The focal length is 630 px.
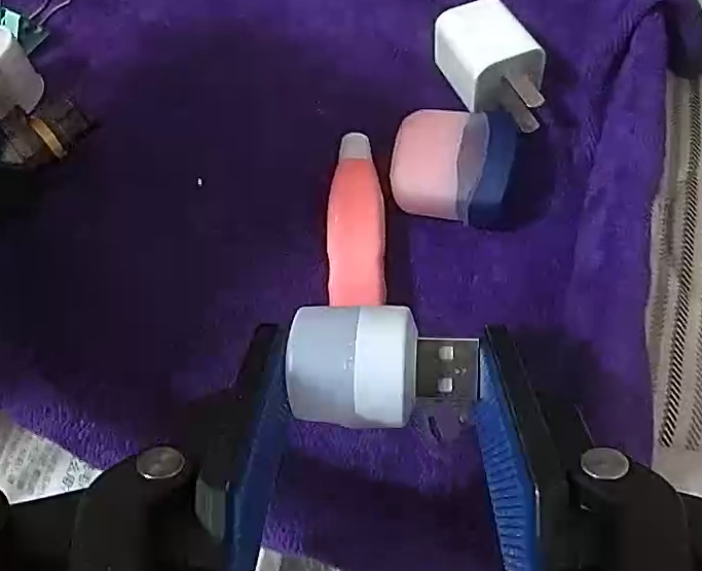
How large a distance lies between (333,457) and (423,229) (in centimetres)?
7.1

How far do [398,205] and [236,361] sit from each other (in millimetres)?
67

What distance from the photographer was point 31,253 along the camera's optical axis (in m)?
0.198

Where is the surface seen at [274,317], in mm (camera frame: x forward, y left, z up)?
(179, 22, -9)

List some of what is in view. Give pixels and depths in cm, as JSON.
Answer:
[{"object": "pink tube", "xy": [358, 227], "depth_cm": 17.5}, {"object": "white charger", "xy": [488, 55], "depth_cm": 18.0}, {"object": "small USB light", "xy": [369, 366], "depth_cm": 10.9}]

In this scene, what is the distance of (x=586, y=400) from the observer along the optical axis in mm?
134

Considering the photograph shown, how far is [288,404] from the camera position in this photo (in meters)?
0.114

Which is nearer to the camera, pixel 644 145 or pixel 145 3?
pixel 644 145

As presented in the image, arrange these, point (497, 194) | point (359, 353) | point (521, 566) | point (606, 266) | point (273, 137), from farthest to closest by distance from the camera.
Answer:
point (273, 137), point (497, 194), point (606, 266), point (359, 353), point (521, 566)

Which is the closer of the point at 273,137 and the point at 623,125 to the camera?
the point at 623,125

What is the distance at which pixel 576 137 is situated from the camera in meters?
0.191

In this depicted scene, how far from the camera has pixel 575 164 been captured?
7.37 inches

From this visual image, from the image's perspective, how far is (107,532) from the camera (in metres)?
0.069

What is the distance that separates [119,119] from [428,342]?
0.526 feet

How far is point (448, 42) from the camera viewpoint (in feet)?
0.617

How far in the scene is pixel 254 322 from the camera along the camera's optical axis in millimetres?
180

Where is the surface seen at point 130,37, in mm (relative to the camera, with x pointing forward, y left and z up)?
(238, 94, 100)

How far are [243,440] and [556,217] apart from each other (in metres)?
0.128
